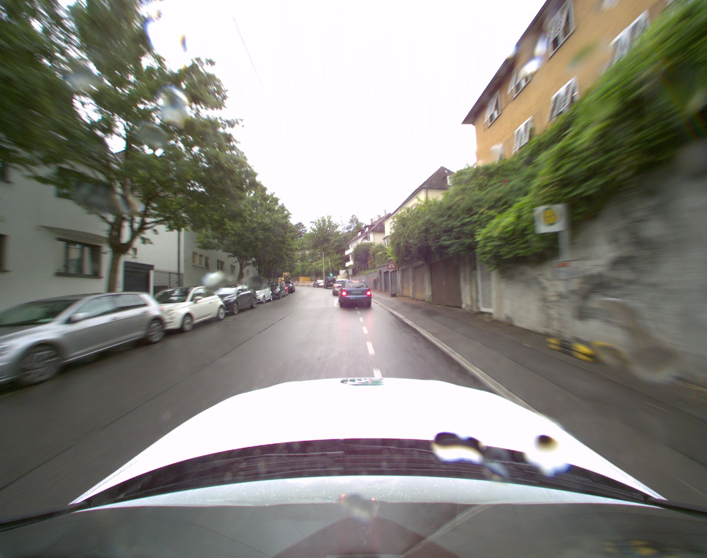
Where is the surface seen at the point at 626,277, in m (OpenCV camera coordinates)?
(4.13, 0.00, 4.08)

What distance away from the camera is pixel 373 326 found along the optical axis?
830cm

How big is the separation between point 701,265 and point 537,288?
9.59ft

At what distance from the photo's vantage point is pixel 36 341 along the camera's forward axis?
4.42 metres

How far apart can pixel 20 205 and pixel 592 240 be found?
16730 millimetres

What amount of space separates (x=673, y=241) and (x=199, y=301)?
38.2 ft

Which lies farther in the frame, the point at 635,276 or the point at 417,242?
the point at 417,242

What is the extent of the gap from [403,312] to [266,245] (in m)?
17.5

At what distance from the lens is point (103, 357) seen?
5.97 meters

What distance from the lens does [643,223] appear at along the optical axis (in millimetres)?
3826

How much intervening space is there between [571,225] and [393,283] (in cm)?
1579

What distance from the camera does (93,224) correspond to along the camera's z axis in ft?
37.4

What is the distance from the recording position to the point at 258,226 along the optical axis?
63.2 feet

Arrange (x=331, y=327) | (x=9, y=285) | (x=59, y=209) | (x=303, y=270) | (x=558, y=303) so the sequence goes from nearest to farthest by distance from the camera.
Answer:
(x=558, y=303)
(x=331, y=327)
(x=9, y=285)
(x=59, y=209)
(x=303, y=270)

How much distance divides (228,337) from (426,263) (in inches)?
404

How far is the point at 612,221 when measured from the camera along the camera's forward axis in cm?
428

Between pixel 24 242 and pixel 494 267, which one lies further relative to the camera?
pixel 24 242

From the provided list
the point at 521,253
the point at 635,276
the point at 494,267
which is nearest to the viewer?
the point at 635,276

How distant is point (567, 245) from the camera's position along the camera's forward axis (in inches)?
203

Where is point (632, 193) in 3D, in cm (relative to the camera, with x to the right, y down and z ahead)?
(413, -125, 398)

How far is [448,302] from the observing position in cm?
1168

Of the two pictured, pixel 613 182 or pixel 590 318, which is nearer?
pixel 613 182

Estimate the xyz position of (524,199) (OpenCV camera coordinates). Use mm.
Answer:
(3673, -1705, 5850)
